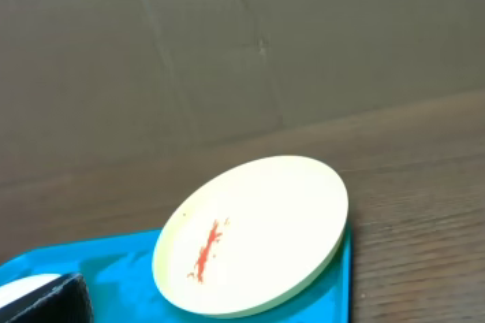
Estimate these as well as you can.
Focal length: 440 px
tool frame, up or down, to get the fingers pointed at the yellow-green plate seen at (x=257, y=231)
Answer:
For pointing at the yellow-green plate seen at (x=257, y=231), the required vertical shift in the gripper's frame is down.
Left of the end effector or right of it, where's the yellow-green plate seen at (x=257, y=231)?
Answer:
Aligning the TCP with the yellow-green plate requires a shift to the left.
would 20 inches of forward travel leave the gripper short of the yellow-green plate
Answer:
nope
